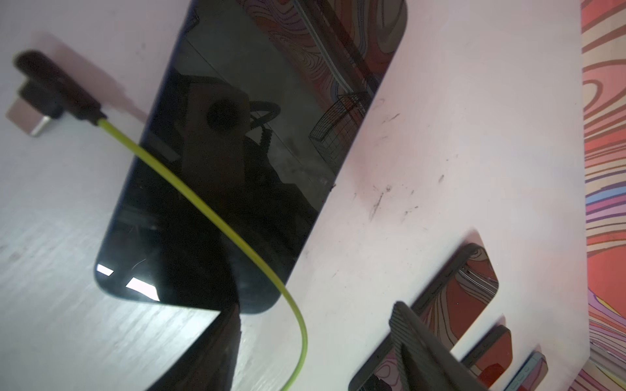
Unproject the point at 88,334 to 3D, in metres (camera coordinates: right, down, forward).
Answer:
(-0.087, 0.051, 0.084)

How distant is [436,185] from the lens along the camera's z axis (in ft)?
0.47

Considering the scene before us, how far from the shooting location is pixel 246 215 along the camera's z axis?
0.296 ft

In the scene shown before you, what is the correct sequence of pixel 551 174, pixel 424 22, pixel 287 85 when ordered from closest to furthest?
pixel 287 85 < pixel 424 22 < pixel 551 174

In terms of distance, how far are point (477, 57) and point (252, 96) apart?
13.7 centimetres

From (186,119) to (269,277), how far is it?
69 millimetres

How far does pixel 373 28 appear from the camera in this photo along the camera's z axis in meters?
0.09

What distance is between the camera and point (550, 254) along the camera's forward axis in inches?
10.13

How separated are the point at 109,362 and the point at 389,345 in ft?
0.53

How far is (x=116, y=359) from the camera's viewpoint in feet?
0.30

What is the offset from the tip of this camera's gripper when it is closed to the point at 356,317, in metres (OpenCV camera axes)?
(0.028, 0.027, 0.050)

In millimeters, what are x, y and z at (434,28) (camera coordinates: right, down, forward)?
(62, -79, 113)

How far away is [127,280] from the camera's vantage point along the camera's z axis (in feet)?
0.26

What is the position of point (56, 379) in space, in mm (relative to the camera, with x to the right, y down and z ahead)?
(-99, 67, 84)

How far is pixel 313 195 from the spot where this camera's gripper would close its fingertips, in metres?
0.05

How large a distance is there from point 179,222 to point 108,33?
0.06m

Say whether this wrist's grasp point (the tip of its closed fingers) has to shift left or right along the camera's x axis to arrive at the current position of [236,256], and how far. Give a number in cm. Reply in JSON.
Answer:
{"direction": "left", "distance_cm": 3.3}

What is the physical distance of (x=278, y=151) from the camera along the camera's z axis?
0.289ft

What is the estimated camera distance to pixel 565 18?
0.16 m

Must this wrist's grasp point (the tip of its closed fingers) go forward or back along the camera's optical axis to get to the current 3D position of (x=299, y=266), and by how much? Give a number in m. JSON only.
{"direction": "forward", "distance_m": 0.021}

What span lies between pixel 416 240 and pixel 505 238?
4.68 inches

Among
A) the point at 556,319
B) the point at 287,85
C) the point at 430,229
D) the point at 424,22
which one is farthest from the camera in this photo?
the point at 556,319

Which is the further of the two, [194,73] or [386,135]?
[386,135]

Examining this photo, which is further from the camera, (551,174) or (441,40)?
(551,174)

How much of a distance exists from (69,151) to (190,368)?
73mm

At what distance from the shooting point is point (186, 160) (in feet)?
0.25

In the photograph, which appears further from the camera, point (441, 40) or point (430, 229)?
point (430, 229)
